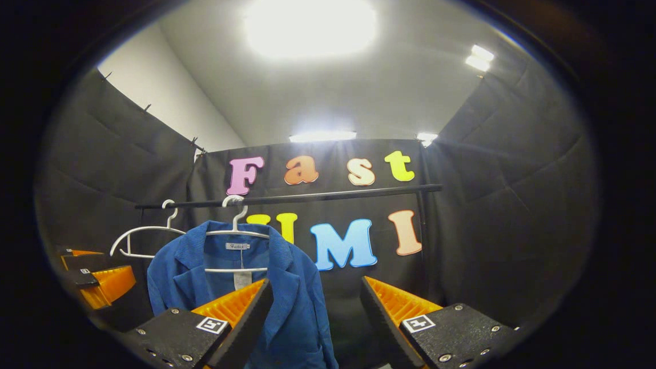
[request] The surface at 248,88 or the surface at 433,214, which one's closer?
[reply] The surface at 433,214
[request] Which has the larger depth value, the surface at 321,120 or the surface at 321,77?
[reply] The surface at 321,120
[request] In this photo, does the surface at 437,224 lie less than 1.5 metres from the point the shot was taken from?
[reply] Yes
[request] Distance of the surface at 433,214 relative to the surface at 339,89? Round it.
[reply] 2.0 metres
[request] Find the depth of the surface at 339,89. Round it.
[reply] 2.1 metres
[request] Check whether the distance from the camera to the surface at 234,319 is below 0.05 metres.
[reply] No
